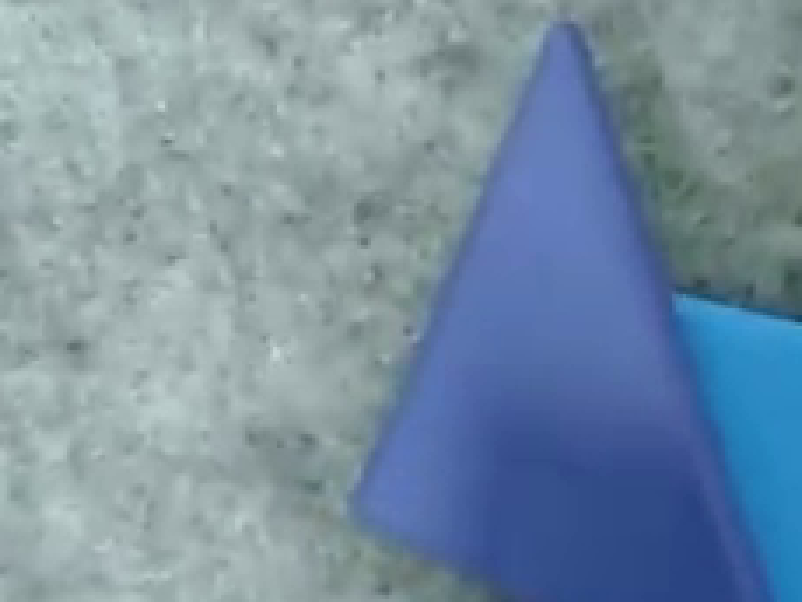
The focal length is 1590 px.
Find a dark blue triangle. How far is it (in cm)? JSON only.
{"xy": [548, 460], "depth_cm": 14.1}
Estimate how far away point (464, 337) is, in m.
0.14
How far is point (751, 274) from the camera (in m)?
0.16
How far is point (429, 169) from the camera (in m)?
0.15
